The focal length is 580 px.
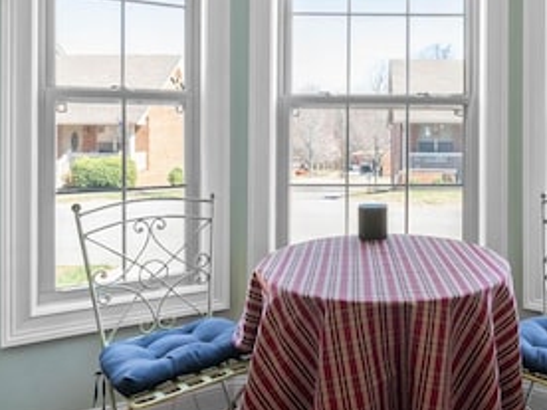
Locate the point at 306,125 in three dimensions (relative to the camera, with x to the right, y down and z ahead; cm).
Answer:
(17, -39, 278)

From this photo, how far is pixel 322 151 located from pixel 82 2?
1.24m

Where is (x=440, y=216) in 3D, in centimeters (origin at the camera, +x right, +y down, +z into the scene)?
(81, 6, 273)

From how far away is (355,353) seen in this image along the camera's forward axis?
4.95ft

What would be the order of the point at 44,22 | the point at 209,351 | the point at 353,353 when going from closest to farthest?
the point at 353,353 → the point at 209,351 → the point at 44,22

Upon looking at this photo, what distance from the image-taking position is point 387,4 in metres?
2.62

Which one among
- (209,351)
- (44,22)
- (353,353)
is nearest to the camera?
(353,353)

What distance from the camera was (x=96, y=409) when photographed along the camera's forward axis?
2666 mm

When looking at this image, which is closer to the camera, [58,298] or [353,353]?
[353,353]

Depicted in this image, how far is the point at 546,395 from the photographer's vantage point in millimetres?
2561

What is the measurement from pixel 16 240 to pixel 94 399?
2.36ft

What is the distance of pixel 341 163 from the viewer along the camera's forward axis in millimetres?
2791

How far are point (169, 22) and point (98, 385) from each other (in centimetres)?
154

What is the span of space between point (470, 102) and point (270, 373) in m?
1.62

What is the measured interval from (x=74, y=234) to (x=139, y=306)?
41 centimetres

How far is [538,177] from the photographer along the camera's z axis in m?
2.48

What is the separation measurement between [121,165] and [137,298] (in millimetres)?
576

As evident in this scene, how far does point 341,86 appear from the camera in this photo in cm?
273

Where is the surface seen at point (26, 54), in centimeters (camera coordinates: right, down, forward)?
(-95, -61, 242)

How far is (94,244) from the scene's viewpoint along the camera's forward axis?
2.65 m

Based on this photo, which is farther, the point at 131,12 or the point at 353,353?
the point at 131,12

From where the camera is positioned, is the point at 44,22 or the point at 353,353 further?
the point at 44,22

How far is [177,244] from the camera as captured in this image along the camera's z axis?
2.81 m
